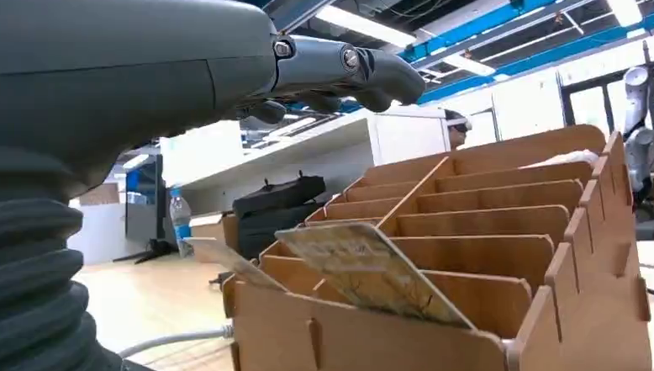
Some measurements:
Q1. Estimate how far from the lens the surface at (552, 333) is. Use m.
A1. 0.119

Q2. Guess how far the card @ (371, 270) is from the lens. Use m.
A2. 0.121

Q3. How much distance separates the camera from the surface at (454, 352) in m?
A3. 0.121

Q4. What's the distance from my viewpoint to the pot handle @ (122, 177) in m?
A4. Not visible.

